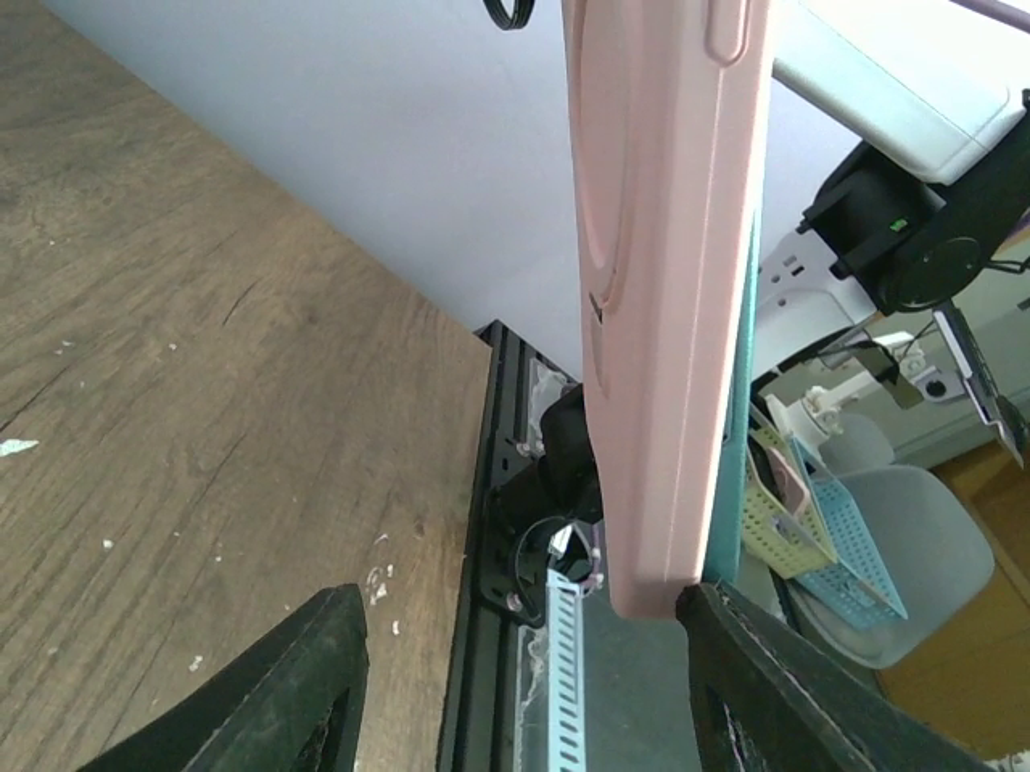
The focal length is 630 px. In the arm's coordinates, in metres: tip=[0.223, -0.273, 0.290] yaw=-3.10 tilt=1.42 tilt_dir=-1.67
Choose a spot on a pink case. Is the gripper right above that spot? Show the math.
Pink case: pixel (660, 290)
Going straight down, the gripper lands at: (525, 621)
Gap right in the image ~ -0.021 m (measured parallel to the ground, though from here the point appears right of the landing spot)
Gap up in the image ~ 0.010 m
Image right, in the arm's axes = (cos(yaw), sin(yaw)) = (cos(-3.10), sin(-3.10)) = (-0.999, -0.042)
Image up, in the arm's axes = (-sin(yaw), cos(yaw)) = (0.042, -0.999)
Move = gap right * image right + gap up * image up = -0.021 * (-0.999, -0.042) + 0.010 * (0.042, -0.999) = (0.021, -0.009) m
Target = tip + move = (0.223, -0.273) + (0.021, -0.009) = (0.244, -0.282) m
Distance to move = sqrt(0.021**2 + (-0.009)**2) = 0.023 m
Lined up (within 0.02 m)? 0.023 >= 0.02, so no
